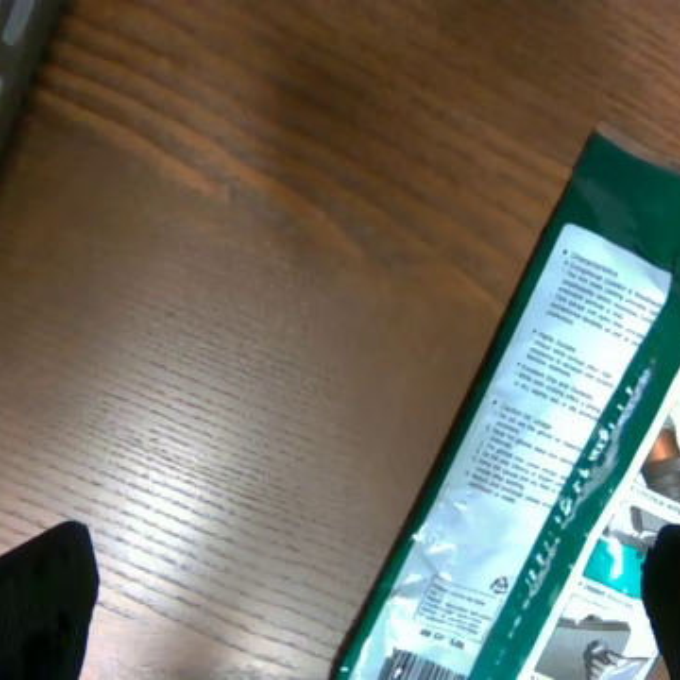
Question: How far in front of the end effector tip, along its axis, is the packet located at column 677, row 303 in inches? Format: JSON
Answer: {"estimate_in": 6.5}

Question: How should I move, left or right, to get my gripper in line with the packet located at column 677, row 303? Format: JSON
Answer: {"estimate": "right"}

